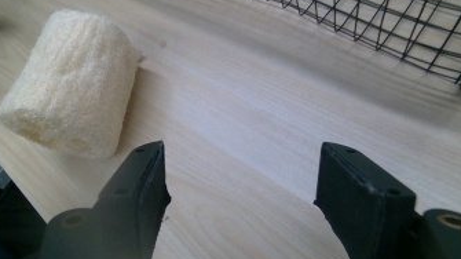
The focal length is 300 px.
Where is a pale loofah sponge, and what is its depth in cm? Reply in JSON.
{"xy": [62, 106], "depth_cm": 15.6}
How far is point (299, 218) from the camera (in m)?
0.149
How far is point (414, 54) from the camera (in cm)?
15.4
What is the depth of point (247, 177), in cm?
16.5
